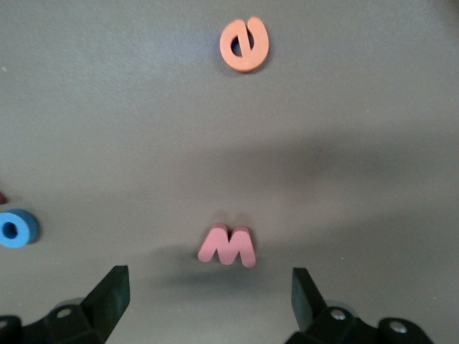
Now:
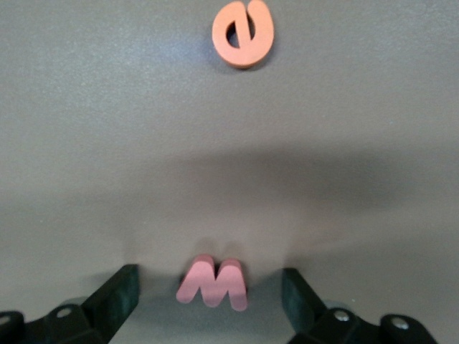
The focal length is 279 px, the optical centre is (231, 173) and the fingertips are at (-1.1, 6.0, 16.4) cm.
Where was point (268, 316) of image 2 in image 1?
[273, 272]
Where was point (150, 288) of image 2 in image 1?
[177, 250]
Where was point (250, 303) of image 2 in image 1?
[258, 261]
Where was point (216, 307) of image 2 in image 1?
[230, 265]
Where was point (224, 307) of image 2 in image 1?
[237, 263]
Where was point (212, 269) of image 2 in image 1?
[226, 234]
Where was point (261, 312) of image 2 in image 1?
[268, 269]
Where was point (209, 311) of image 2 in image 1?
[225, 269]
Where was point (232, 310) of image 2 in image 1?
[243, 267]
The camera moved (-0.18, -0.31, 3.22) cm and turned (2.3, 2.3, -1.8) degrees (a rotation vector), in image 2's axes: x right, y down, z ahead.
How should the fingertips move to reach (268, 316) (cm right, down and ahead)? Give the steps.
In image 1: (273, 272)
Lens distortion: small
With the camera's turn undone = (273, 272) rotated by (-2.3, -2.3, 1.8) degrees = (259, 285)
Parallax in y = 285 - 316 = -31 px
Pixels from centre = 285 - 173 = 112 px
Depth = (focal length * move down - pixels from centre * move ahead) / parallax = (279 * (-0.31) - 112 * 3.22) / (-31) = (-86.49 - 360.64) / (-31) = -447.13 / (-31) = 14.4 cm
Right of the camera = (x - centre x) * depth / focal length = (268 - 231) * 14.4 / 279 = 1.9 cm
Down from the camera = (y - centre y) * depth / focal length = (316 - 173) * 14.4 / 279 = 7.4 cm
From the fingertips = (right, down, depth) - fingertips = (1.9, 7.4, 14.4) - (-1.1, 6.0, 16.4) = (3.0, 1.4, -2.0) cm
Is that point where the fingertips would close? maybe
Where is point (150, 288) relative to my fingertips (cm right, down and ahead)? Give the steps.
In image 1: (177, 250)
Lens distortion: small
With the camera's turn undone = (177, 250) rotated by (-2.3, -2.3, 1.8) degrees = (162, 261)
Parallax in y = 261 - 288 = -27 px
Pixels from centre = 261 - 173 = 88 px
Depth = (focal length * move down - pixels from centre * move ahead) / parallax = (279 * (-0.31) - 88 * 3.22) / (-27) = (-86.49 - 283.36) / (-27) = -369.85 / (-27) = 13.7 cm
Right of the camera = (x - centre x) * depth / focal length = (150 - 231) * 13.7 / 279 = -4.0 cm
Down from the camera = (y - centre y) * depth / focal length = (288 - 173) * 13.7 / 279 = 5.6 cm
From the fingertips = (right, down, depth) - fingertips = (-4.0, 5.6, 13.7) - (-1.1, 6.0, 16.4) = (-2.9, -0.4, -2.7) cm
Is that point where the fingertips would close? maybe
